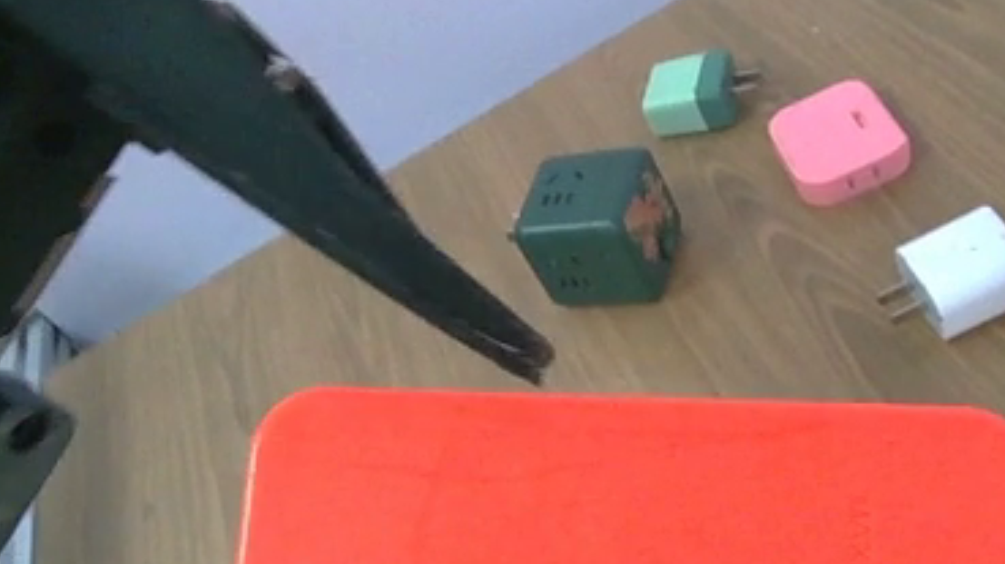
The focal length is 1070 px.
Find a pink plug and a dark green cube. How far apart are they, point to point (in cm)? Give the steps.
Pink plug: at (842, 143), depth ≈ 51.1 cm
Dark green cube: at (600, 222), depth ≈ 47.4 cm
Offset in the image plane ≈ 12.2 cm
Depth offset = 51.1 − 47.4 = 3.7 cm
Total distance = √(offset in the image plane² + depth offset²) = √(12.2² + 3.7²) = 12.7 cm
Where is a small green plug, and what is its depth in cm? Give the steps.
Location: (695, 91)
Edge pixels: (644, 102), (746, 85)
Span in the image = √((746 − 644)² + (102 − 85)²) = 103 px
True span ≈ 5.8 cm
Depth = focal length × true span ÷ span in the image = 1070 × 5.8 ÷ 103 = 60.3 cm
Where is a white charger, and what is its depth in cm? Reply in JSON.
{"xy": [968, 271], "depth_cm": 41.9}
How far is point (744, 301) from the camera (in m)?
0.490
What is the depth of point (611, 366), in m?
0.493
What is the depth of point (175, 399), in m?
0.601
